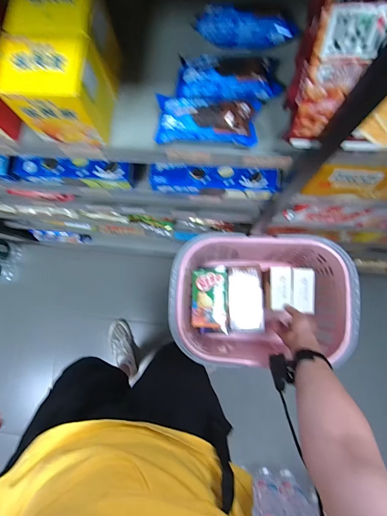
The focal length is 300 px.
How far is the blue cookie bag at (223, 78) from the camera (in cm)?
36.1
